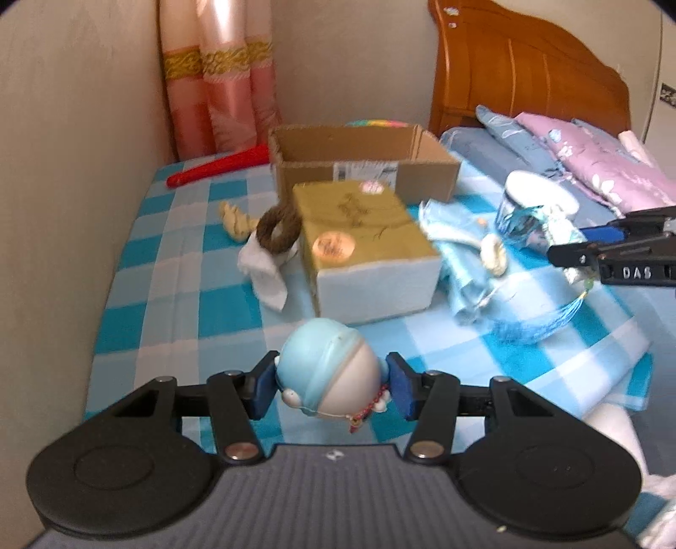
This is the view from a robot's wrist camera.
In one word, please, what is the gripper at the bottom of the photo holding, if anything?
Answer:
Ball
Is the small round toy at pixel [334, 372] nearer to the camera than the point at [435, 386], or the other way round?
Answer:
the point at [435, 386]
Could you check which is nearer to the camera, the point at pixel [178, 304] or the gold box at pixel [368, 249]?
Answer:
That's the gold box.
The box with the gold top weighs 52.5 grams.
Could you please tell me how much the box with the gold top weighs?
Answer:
52.5 grams
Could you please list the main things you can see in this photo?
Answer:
Boxes, ball, jar, checked tablecloth, curtain, bed, pillows, grippers
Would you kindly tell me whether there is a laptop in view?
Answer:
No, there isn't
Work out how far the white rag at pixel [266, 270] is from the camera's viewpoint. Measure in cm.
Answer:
Roughly 24.1 cm.
